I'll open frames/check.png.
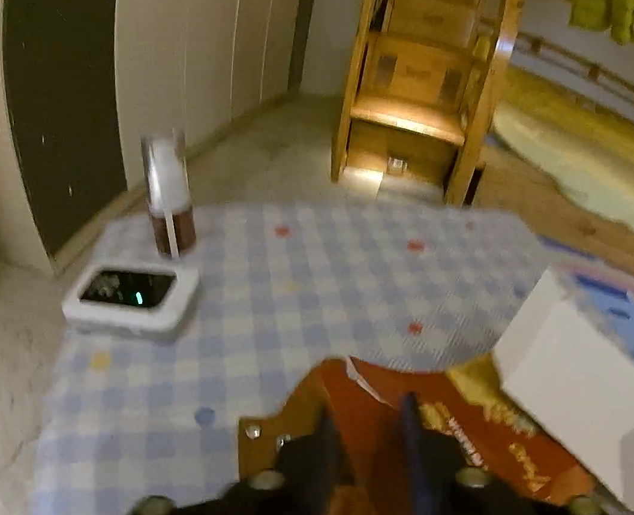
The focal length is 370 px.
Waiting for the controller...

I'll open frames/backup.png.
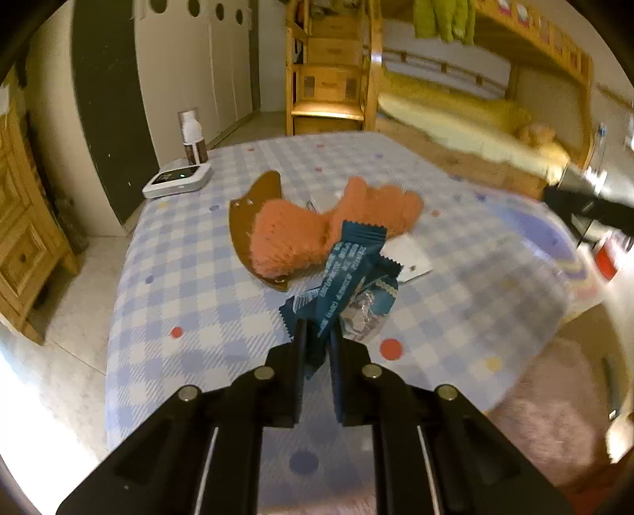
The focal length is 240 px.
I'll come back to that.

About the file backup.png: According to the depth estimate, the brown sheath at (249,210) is 21.8 cm from the camera.
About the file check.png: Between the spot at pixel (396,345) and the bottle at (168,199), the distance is 18.8 cm.
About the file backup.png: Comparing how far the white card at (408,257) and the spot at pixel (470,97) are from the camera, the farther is the spot at pixel (470,97).
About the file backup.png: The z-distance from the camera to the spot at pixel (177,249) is 20.0 cm.
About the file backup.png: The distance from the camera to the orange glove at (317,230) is 16.5 cm.
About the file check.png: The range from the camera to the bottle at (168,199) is 25.2 cm.
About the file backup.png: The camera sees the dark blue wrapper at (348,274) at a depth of 10.5 cm.
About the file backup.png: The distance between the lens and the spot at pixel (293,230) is 16.4 cm.
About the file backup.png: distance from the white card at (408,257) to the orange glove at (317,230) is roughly 8.4 cm
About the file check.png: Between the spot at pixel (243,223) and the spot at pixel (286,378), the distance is 16.3 cm.
